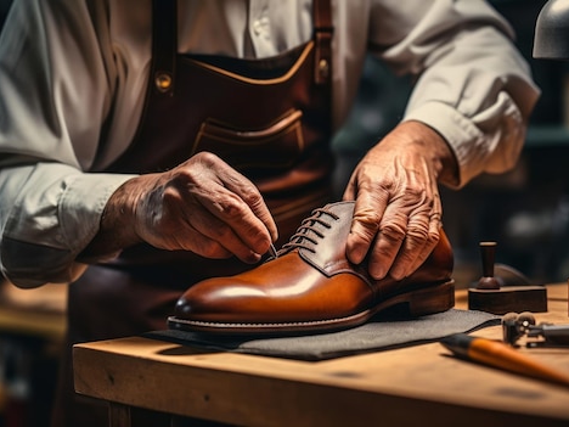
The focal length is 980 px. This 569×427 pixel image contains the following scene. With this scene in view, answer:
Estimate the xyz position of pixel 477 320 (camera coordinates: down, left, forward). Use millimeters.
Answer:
(131, -236, 1197)

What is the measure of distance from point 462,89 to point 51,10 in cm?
67

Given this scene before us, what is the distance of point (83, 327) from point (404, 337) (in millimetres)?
704

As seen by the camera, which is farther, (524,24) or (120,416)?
(524,24)

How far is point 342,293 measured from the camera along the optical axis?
1.15m

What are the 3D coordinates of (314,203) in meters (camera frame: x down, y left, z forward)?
(-0.02, -0.05, 1.67)

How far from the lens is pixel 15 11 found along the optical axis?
1.57m

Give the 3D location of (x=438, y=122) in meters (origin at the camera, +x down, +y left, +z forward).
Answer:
(-0.14, -0.24, 1.56)

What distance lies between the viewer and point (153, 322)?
148 centimetres

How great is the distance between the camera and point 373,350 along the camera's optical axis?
1.04m

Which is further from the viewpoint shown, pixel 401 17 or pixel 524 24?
pixel 524 24

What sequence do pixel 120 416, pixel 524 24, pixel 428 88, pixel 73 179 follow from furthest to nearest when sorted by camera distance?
pixel 524 24
pixel 428 88
pixel 73 179
pixel 120 416

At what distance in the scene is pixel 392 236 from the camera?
3.98ft

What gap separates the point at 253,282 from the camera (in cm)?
112

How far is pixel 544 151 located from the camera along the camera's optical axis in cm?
374

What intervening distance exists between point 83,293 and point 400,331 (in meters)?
0.67

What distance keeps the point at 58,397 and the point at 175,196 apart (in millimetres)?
669

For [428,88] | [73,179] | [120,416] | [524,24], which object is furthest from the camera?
[524,24]

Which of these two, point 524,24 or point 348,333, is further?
point 524,24

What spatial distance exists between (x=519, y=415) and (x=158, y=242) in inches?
24.5

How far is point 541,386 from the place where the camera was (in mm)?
851

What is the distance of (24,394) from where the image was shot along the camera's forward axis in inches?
152

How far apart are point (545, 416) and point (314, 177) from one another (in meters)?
0.97
